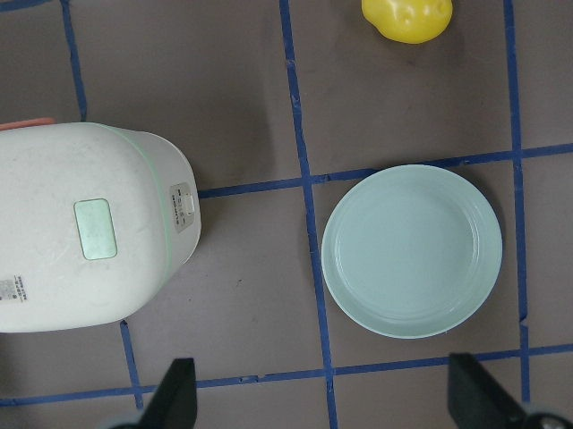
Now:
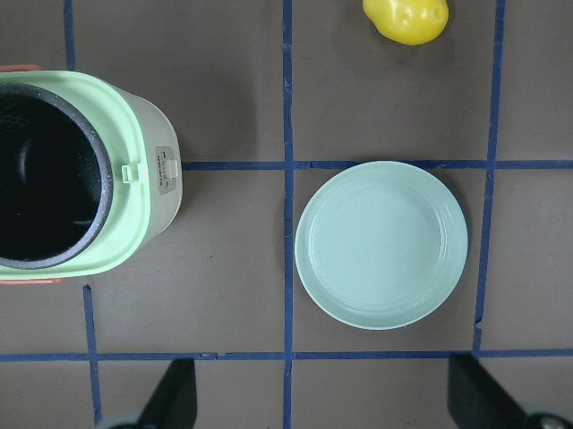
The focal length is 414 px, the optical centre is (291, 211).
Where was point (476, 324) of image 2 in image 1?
[521, 322]
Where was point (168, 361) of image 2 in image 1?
[210, 388]
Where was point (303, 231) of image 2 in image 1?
[329, 245]
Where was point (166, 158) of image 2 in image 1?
[181, 195]
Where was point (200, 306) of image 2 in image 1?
[235, 330]
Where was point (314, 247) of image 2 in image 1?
[342, 260]
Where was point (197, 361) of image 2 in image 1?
[237, 385]
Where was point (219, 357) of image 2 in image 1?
[260, 379]
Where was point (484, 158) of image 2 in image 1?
[509, 149]
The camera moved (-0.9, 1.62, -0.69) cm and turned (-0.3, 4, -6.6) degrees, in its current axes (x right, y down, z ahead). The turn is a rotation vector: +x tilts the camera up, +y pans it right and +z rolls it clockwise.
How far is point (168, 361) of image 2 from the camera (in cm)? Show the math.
In image 1: (210, 388)
Lens distortion: small
Without the rotation = (210, 388) rotated by (0.3, -4, 6.6) degrees = (160, 376)
Parallax in y = 376 − 361 = 15 px
Pixels from centre = 376 − 211 = 165 px
Depth = (focal length × move down − pixels from centre × move ahead) / parallax = (414 × 1.62 − 165 × (-0.69)) / 15 = (670.68 − (-113.85)) / 15 = 784.53 / 15 = 52.3 cm
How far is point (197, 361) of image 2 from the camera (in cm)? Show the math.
In image 1: (237, 385)
Lens distortion: small
Without the rotation = (237, 385) rotated by (0.3, -4, 6.6) degrees = (188, 376)
Parallax in y = 376 − 361 = 15 px
Pixels from centre = 376 − 211 = 165 px
Depth = (focal length × move down − pixels from centre × move ahead) / parallax = (414 × 1.62 − 165 × (-0.69)) / 15 = (670.68 − (-113.85)) / 15 = 784.53 / 15 = 52.3 cm
